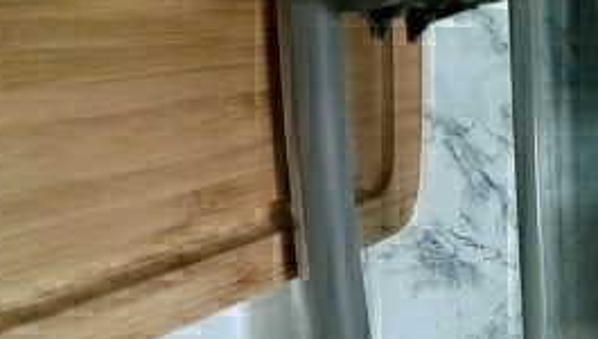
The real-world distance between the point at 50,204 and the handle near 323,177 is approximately 71 millimetres.
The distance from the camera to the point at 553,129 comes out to 320 millimetres.
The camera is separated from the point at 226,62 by 179 millimetres.
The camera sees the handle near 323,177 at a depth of 185 millimetres.
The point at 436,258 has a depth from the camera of 282 millimetres.
